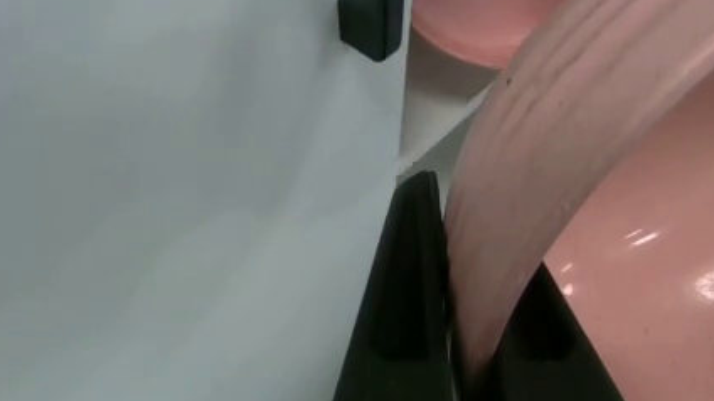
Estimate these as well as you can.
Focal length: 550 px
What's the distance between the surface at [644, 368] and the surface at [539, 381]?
9.4cm
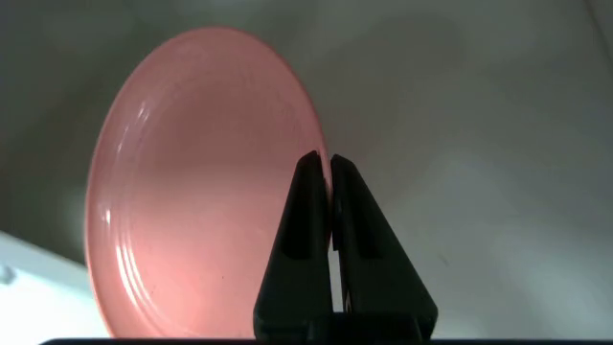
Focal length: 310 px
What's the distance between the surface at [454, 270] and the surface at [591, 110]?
15.1cm
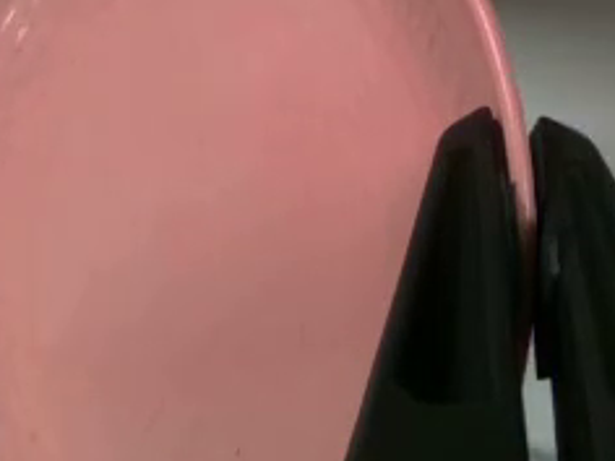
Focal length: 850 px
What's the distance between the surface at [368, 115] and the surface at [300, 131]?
1.7cm
